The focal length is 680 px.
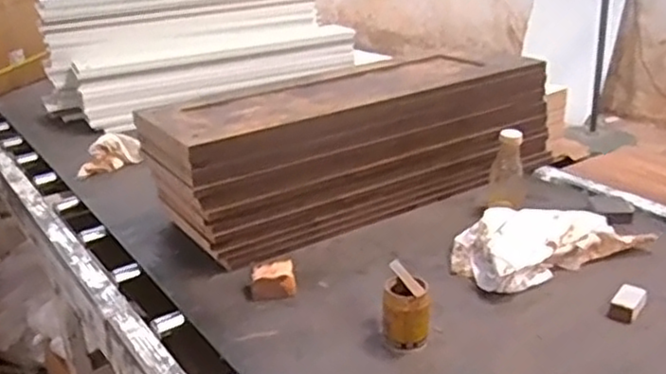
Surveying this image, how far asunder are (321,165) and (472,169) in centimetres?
34.6

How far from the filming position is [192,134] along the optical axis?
1145 mm

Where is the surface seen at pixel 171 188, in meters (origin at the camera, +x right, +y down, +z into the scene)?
(-0.315, 0.004, 1.305)

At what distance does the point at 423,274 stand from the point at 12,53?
2161mm

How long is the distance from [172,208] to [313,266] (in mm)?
321

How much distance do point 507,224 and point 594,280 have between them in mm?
167

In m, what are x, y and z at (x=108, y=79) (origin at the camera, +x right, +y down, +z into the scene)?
(-0.687, -0.330, 2.049)

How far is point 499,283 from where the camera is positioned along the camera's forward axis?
1.086m

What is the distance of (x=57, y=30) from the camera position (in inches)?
82.71

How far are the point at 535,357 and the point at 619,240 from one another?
351 mm

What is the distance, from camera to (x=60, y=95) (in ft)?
7.069

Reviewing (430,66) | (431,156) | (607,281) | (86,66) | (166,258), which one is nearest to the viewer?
(607,281)

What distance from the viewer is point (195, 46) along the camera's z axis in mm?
2213

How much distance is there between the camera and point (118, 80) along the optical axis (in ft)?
6.791

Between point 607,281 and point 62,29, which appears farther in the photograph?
point 62,29

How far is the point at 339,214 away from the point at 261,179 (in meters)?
0.204

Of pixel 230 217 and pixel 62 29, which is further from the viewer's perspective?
pixel 62 29

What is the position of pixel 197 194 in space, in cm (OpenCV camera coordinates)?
(-23.2, 1.3, 115.0)

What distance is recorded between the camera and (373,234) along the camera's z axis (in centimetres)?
135.0

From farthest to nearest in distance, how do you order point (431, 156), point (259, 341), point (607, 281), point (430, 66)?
point (430, 66), point (431, 156), point (607, 281), point (259, 341)

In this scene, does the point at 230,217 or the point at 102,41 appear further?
the point at 102,41

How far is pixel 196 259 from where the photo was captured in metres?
1.263

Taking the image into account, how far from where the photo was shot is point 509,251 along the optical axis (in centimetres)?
111.3
